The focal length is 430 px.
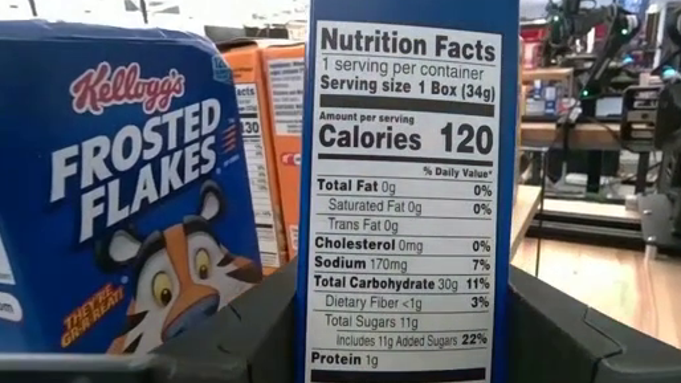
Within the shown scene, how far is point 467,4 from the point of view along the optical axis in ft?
0.259

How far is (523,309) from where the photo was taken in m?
0.076

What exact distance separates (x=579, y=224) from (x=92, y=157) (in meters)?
0.653

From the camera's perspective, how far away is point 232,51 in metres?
0.210

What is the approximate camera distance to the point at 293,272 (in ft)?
0.300

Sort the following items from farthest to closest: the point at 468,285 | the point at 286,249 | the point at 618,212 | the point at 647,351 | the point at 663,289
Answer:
the point at 618,212
the point at 663,289
the point at 286,249
the point at 468,285
the point at 647,351

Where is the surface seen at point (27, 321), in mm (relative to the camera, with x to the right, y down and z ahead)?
(-61, 25, 85)

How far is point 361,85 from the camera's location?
0.077 m

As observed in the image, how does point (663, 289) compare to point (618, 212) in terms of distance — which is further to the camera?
point (618, 212)

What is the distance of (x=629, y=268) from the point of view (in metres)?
0.505

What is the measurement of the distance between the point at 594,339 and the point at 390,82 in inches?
2.11

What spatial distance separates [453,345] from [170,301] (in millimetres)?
73

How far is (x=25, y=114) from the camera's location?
8.2 centimetres

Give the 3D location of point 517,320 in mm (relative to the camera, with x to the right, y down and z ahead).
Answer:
(33, 24, 78)

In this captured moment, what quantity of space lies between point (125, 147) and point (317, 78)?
0.051 m

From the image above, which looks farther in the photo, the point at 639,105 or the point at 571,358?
the point at 639,105

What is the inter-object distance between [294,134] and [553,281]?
1.370ft

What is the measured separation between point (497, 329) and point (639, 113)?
1.436 feet

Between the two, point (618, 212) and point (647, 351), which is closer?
point (647, 351)

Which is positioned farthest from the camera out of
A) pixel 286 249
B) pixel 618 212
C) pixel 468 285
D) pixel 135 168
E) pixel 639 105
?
pixel 618 212

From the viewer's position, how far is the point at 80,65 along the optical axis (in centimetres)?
9.1

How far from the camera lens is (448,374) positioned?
78mm

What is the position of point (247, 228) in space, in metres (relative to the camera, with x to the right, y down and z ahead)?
(-0.030, 0.012, 0.139)
